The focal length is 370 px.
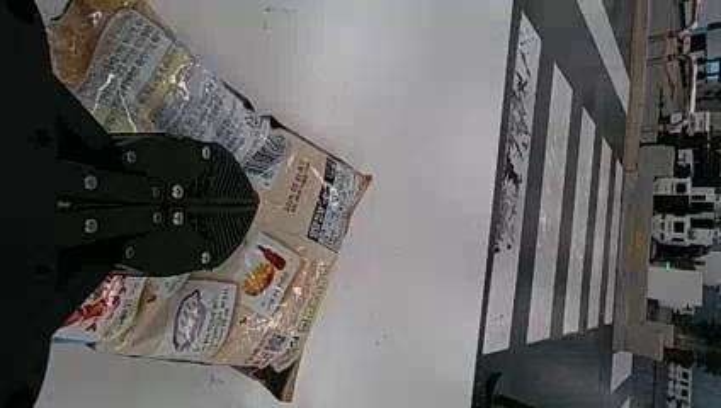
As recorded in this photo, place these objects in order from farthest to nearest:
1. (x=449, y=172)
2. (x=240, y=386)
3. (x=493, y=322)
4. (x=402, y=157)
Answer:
(x=493, y=322) → (x=449, y=172) → (x=402, y=157) → (x=240, y=386)

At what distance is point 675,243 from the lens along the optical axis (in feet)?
23.724

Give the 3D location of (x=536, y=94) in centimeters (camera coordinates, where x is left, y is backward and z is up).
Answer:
(-126.4, -273.2, 80.5)

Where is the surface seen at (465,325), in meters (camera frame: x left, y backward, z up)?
(-0.128, -0.480, -0.161)

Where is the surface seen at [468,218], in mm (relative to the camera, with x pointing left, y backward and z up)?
(-132, -478, -21)

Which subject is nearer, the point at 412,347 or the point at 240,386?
the point at 240,386

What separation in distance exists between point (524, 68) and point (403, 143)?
2.568 metres

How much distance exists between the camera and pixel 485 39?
0.504 m

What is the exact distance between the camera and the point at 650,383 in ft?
29.528

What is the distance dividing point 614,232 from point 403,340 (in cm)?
574.0

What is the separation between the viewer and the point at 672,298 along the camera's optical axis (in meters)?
6.772

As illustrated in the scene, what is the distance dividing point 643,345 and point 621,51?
412.3cm

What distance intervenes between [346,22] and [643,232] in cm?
749.1

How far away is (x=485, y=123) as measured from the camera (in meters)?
0.507

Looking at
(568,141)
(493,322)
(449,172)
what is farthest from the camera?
(568,141)

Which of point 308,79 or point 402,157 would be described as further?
point 402,157

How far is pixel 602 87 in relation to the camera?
14.060 ft

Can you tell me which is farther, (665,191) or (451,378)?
(665,191)

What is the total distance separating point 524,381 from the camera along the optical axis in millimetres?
2745

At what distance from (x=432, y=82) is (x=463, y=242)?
0.656 ft

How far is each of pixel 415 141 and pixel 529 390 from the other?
3.115 m

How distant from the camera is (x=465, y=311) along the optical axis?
0.479m

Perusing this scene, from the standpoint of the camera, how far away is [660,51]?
18.968ft
